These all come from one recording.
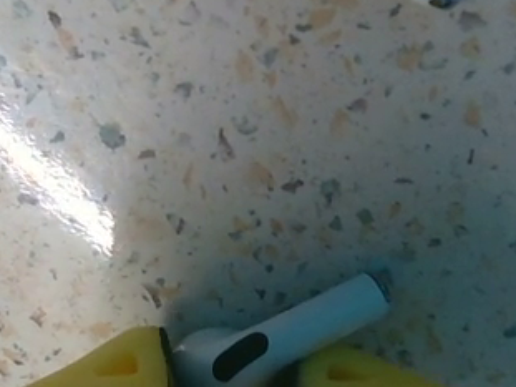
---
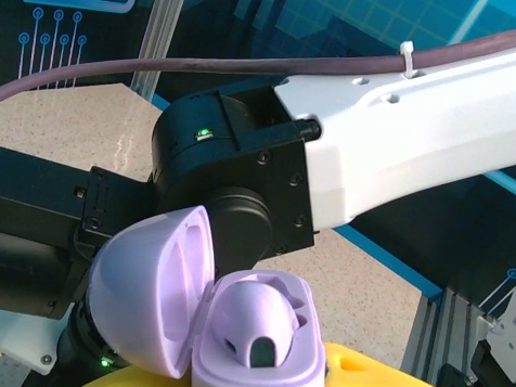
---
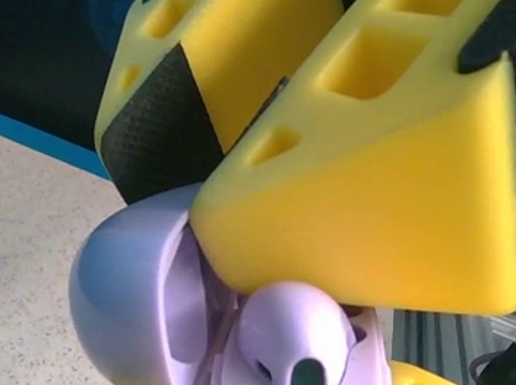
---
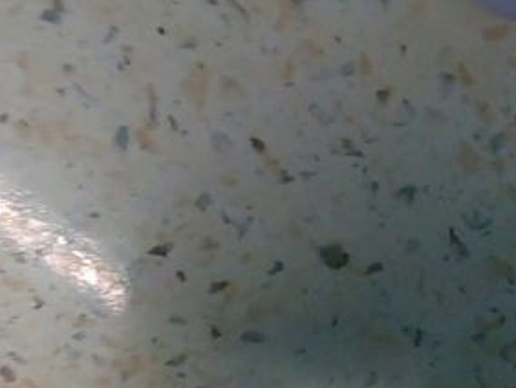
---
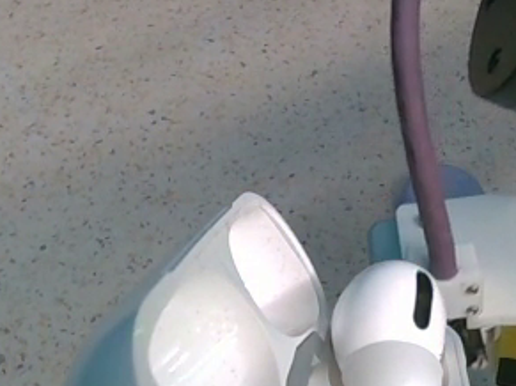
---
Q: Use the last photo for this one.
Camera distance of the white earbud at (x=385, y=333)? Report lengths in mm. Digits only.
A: 80
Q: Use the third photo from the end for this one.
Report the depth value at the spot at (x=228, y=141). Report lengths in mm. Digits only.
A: 102
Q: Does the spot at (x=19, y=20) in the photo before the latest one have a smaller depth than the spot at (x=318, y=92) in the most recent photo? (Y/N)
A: Y
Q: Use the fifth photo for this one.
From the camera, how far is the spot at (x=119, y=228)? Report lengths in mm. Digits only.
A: 378
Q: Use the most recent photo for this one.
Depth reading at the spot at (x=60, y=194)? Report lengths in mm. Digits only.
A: 394
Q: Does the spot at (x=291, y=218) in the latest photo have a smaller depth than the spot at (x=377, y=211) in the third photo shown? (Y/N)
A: N
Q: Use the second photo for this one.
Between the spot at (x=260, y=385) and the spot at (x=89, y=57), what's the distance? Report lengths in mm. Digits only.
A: 821
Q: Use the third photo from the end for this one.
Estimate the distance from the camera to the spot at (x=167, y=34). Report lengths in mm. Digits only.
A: 95
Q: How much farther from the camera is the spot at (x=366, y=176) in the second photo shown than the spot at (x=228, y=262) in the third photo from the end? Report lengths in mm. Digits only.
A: 112
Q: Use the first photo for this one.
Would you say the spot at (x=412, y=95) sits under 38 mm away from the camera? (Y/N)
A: N
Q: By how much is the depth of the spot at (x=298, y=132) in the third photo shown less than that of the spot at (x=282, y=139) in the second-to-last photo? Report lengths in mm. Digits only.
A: 26
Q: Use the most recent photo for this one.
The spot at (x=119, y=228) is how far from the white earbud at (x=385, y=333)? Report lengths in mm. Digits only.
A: 311
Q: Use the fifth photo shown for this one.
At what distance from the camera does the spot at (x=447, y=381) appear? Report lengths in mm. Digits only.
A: 80
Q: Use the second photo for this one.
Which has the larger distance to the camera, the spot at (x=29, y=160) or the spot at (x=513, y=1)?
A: spot at (x=513, y=1)
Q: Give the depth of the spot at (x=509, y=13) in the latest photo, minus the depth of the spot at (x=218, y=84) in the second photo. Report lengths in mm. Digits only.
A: -696
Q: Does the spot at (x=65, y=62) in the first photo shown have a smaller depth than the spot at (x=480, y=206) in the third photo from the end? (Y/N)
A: N
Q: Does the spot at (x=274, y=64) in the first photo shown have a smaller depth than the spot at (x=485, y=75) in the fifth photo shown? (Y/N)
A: Y
